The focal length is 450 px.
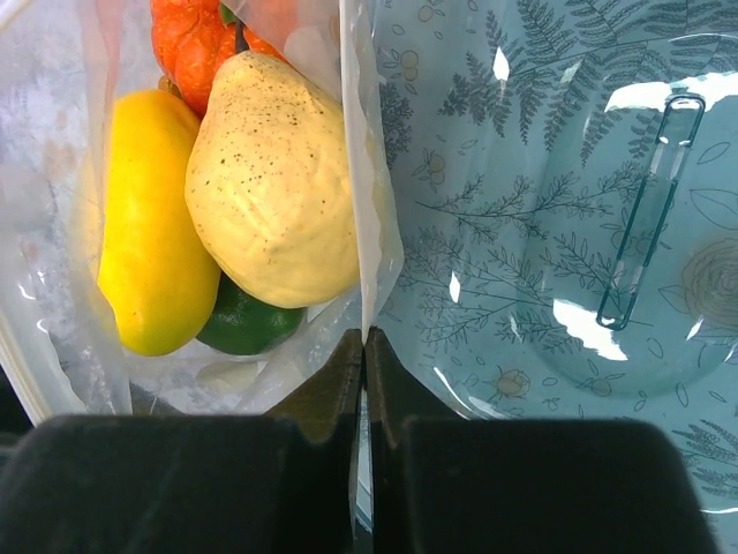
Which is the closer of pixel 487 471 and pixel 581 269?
pixel 487 471

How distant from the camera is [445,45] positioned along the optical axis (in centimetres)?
24.1

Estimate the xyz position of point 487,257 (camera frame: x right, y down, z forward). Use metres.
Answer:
(0.066, -0.013, 0.253)

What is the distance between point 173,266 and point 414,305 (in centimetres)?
15.3

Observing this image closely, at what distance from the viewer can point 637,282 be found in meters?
0.215

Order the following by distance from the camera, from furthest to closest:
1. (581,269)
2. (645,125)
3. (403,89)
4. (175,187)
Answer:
(403,89), (581,269), (645,125), (175,187)

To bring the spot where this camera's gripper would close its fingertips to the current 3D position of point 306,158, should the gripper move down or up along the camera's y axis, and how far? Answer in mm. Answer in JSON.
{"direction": "up", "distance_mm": 60}

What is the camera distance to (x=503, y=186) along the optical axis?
0.240m

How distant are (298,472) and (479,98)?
0.772 feet

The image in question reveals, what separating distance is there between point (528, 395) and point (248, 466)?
25.0cm

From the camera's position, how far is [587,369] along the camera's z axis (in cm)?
23.6

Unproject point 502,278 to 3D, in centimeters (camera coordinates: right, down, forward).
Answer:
(7.3, -0.2, 25.1)

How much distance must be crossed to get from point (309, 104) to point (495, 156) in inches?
4.74

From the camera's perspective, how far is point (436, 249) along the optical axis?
268 mm

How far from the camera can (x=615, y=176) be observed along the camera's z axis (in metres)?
0.211

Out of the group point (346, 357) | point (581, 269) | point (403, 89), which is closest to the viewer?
point (346, 357)

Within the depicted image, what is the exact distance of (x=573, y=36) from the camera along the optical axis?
20.9 cm

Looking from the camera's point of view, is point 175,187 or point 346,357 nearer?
point 346,357

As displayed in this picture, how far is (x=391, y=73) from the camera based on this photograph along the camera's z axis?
0.856ft

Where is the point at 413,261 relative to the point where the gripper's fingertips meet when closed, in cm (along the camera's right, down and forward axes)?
(2.8, -3.2, 13.0)

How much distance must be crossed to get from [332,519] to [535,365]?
8.34 inches

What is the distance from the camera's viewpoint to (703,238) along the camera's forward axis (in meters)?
0.198

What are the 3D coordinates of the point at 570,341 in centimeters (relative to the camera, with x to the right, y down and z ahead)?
(10.6, 3.1, 23.8)

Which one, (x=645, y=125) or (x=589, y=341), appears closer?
(x=645, y=125)

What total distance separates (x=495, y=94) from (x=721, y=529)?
0.780 ft

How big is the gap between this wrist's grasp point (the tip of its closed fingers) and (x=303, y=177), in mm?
58

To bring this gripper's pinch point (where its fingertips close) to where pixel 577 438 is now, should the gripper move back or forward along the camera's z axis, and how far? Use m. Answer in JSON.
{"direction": "back", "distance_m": 0.116}
